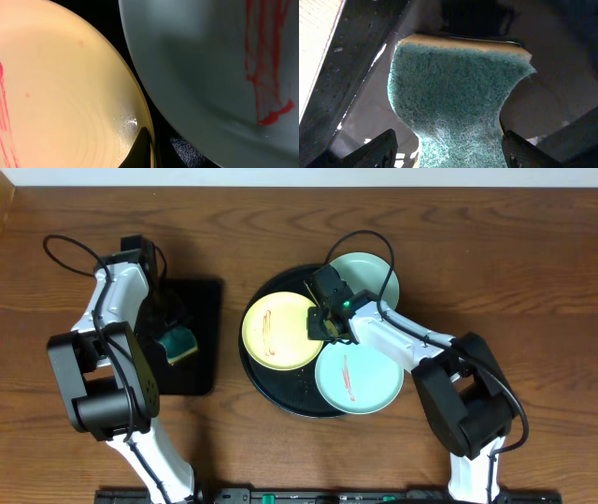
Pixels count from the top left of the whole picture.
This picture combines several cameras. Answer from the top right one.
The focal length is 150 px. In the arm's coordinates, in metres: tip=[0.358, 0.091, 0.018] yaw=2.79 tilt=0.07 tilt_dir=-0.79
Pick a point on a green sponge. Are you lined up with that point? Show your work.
Green sponge: at (453, 93)
Spot straight below the gripper: (448, 137)
Error right in the image ≈ 0.003 m
Error up in the image ≈ 0.034 m
Image right, in the arm's axes = (cos(yaw), sin(yaw)) = (cos(2.79), sin(2.79)) = (-0.939, 0.344)
Image up, in the arm's axes = (-sin(yaw), cos(yaw)) = (-0.344, -0.939)
Move = error right × image right + error up × image up = 0.003 × (-0.939, 0.344) + 0.034 × (-0.344, -0.939) = (-0.015, -0.031) m
New position = tip + move = (0.358, 0.091) + (-0.015, -0.031) = (0.343, 0.060) m
Length of the move = √((-0.015)² + (-0.031)²) = 0.034 m
Lined up (within 0.02 m)? 0.034 ≥ 0.02, so no
